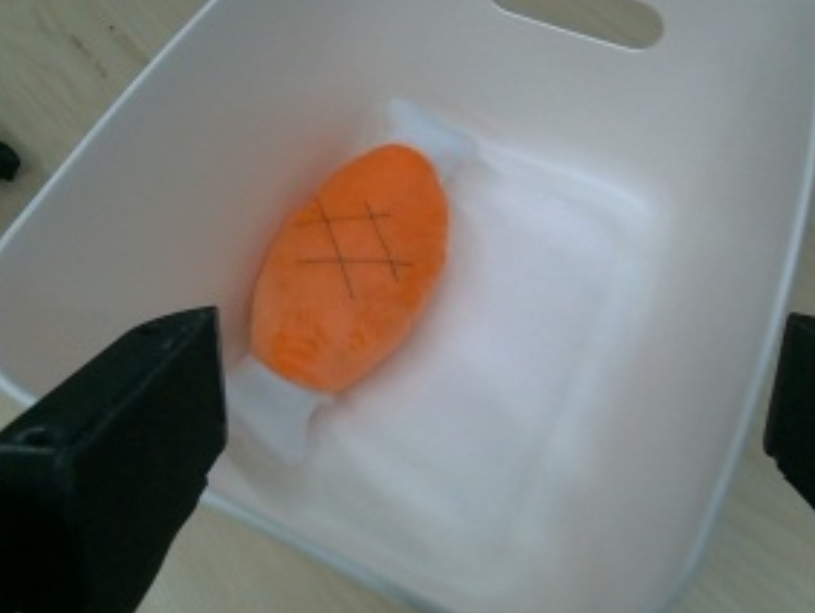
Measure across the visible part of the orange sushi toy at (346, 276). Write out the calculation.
Actual size ~ 17.5 cm
Edge pixels: (254, 441), (432, 123)
Apparent size = sqrt((432 - 254)**2 + (441 - 123)**2) = 364 px
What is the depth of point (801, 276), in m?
0.333
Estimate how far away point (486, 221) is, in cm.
34.2
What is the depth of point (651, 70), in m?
0.298
